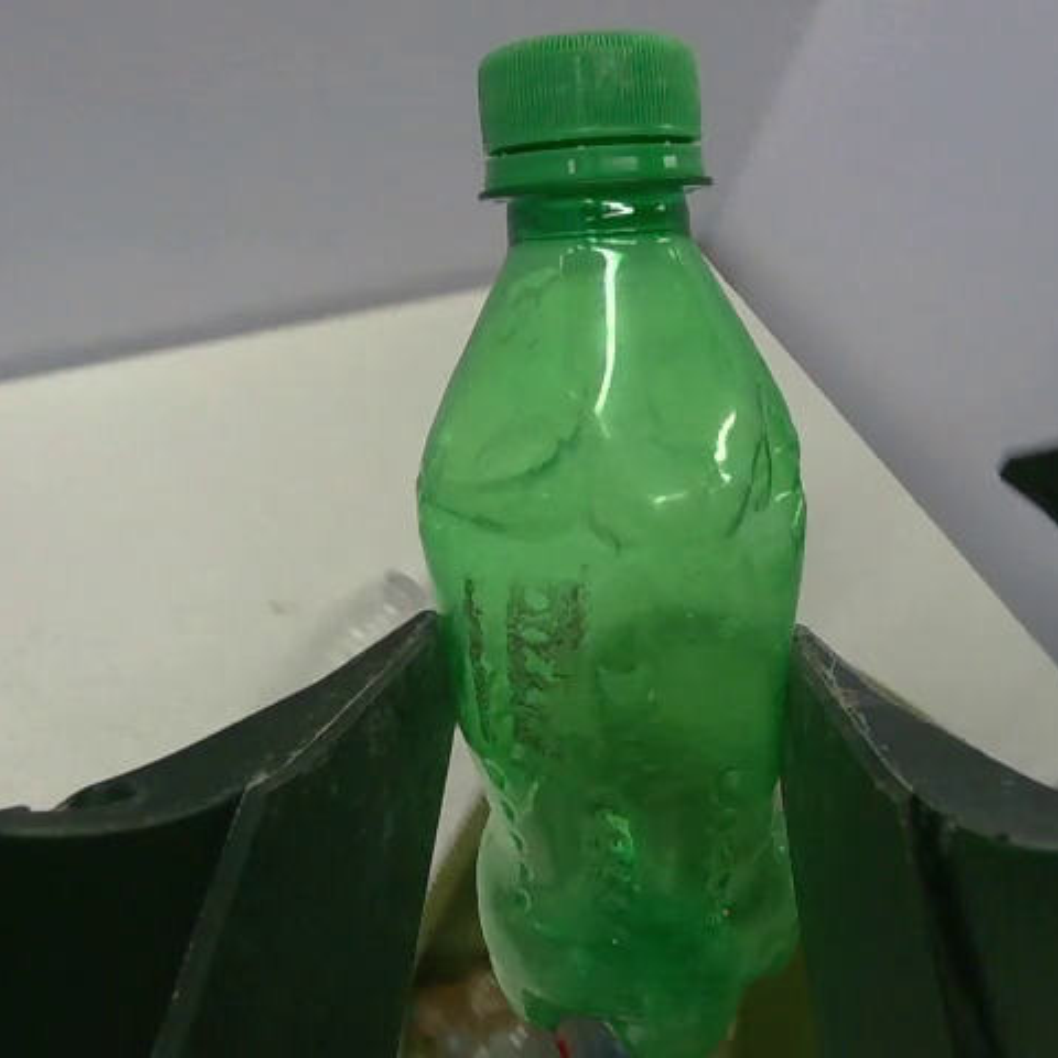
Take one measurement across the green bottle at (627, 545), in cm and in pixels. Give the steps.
Physical size ≈ 5.5 cm
Edges: (424, 545), (803, 545)
Apparent size = 803 − 424 = 379 px
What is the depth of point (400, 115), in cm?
67.0
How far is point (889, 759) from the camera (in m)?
0.087
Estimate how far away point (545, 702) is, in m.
0.122
